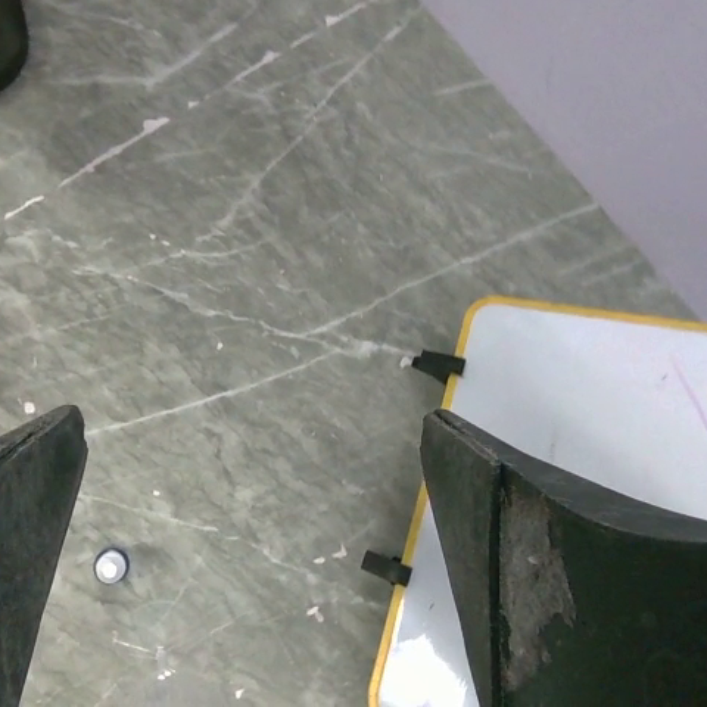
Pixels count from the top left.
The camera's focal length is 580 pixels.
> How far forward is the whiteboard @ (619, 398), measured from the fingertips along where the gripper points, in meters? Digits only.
0.130
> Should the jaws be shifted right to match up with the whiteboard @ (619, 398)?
yes
